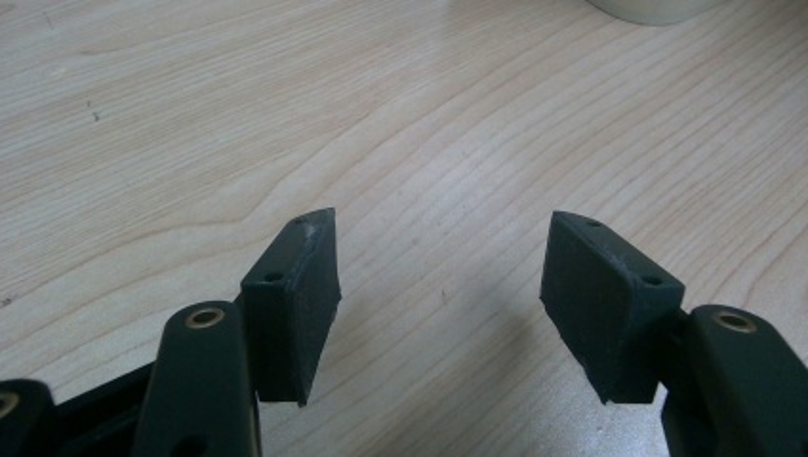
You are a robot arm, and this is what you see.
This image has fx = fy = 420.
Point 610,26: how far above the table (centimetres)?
It's 0.0 cm up.
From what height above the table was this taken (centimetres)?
The camera is at 11.4 cm.
